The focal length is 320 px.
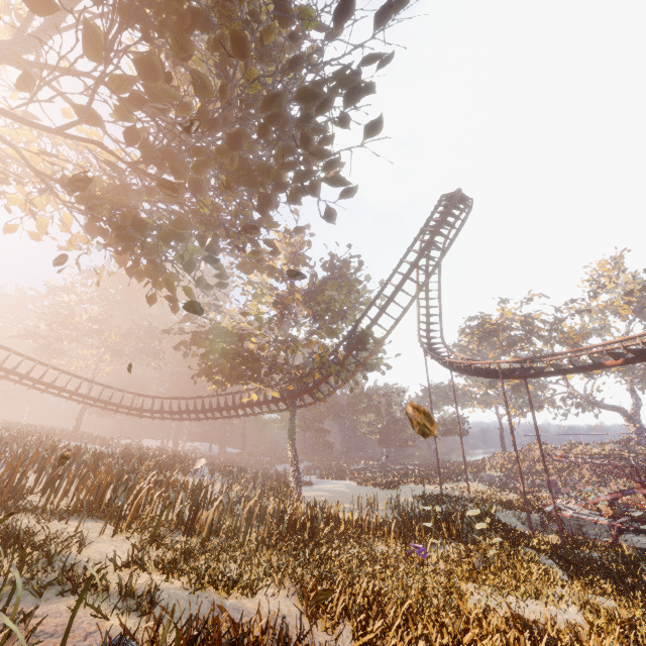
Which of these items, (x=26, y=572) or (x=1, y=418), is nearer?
(x=26, y=572)

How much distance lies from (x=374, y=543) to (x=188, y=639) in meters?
11.0

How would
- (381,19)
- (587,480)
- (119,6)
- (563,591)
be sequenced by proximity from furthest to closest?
(587,480)
(563,591)
(381,19)
(119,6)

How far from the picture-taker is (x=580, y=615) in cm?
741

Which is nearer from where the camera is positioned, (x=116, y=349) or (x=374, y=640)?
(x=374, y=640)

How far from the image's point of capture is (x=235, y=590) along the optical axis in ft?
19.3

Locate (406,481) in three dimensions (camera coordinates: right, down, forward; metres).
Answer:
(9.22, 17.61, 35.78)

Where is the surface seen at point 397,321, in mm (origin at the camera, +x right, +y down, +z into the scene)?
(4802, -98, 20906)

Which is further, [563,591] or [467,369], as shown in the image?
[467,369]

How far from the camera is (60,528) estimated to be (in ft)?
24.9

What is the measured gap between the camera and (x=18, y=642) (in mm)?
3229

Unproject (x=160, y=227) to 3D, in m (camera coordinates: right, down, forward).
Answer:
(-3.44, -2.03, 6.86)

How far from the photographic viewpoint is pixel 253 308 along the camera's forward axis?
23969 mm

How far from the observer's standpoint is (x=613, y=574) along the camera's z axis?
13.7 meters

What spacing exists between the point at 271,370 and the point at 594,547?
19.2 metres

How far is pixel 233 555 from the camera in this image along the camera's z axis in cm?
743

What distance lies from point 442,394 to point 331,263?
63.3 meters

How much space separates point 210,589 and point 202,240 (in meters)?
6.72

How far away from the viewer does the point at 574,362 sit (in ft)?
56.4

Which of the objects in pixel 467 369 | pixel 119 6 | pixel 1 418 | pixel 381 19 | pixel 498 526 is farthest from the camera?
pixel 1 418

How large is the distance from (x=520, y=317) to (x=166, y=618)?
170 feet

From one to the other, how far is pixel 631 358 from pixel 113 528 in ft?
71.3

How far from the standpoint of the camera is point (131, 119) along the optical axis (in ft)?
17.1
